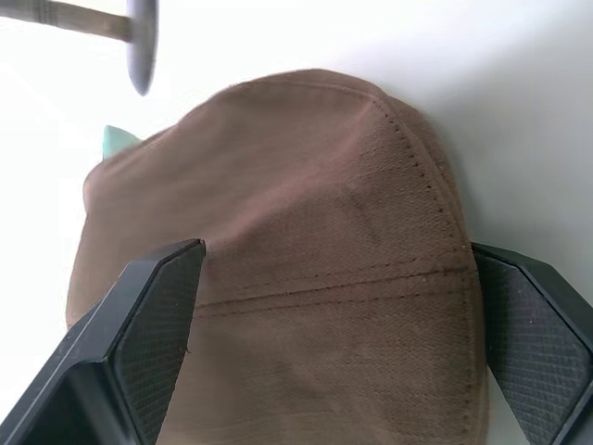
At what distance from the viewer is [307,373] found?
3.86 inches

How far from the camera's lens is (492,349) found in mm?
79

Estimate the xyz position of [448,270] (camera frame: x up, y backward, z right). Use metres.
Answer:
(-0.010, -0.077, 0.032)

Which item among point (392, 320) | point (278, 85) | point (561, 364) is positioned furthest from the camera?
point (278, 85)

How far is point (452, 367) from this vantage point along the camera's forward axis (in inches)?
3.01

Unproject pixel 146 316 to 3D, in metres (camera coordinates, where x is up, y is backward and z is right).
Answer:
(-0.017, -0.067, -0.027)

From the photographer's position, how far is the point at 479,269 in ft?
0.269

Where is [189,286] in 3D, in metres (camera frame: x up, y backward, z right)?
(-0.015, -0.089, -0.026)

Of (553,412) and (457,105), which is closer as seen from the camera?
(553,412)

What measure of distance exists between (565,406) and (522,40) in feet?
0.269

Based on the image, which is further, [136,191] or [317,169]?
[136,191]

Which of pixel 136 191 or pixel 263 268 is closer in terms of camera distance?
pixel 263 268

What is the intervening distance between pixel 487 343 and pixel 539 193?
3.6cm

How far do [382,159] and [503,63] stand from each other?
42 millimetres

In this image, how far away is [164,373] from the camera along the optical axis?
73 millimetres

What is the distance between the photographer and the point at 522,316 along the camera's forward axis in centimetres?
7.1

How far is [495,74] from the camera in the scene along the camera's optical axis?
91 mm

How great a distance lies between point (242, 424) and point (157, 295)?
0.060 metres

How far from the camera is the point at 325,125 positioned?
10.8 centimetres

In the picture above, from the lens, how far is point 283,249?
0.098 m

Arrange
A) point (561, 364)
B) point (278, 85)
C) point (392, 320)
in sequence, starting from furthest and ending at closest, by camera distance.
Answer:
1. point (278, 85)
2. point (392, 320)
3. point (561, 364)

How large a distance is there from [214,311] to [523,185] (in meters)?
0.087

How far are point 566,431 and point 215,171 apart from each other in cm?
12.0
